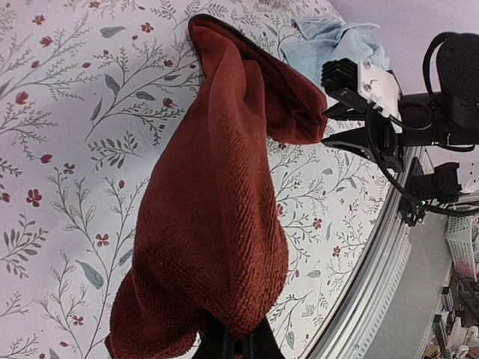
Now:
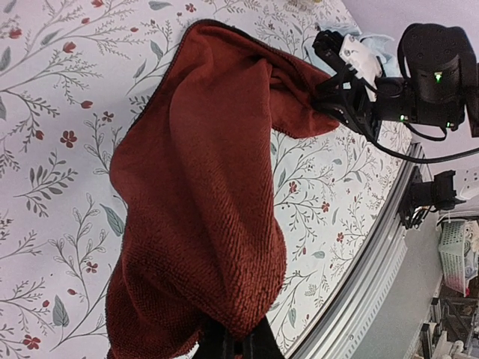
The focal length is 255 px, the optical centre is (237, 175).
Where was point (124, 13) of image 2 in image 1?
[74, 47]
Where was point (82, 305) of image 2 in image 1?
[75, 355]
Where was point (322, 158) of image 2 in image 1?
[310, 171]
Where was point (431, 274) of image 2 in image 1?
[439, 264]
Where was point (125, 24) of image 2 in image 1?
[76, 60]
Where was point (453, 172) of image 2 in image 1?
[457, 164]
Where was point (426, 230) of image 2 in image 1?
[431, 221]
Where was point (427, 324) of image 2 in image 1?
[439, 315]
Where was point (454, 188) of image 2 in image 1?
[459, 182]
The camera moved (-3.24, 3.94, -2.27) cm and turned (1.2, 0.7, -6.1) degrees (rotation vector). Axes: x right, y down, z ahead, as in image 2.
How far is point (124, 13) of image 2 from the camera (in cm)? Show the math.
Same point in image 1: (74, 47)
Lens distortion: too large to triangulate
Estimated depth ≈ 24.6 cm
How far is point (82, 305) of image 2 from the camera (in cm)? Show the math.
Same point in image 1: (75, 355)
Lens distortion: too large to triangulate
Estimated depth ≈ 19.1 cm
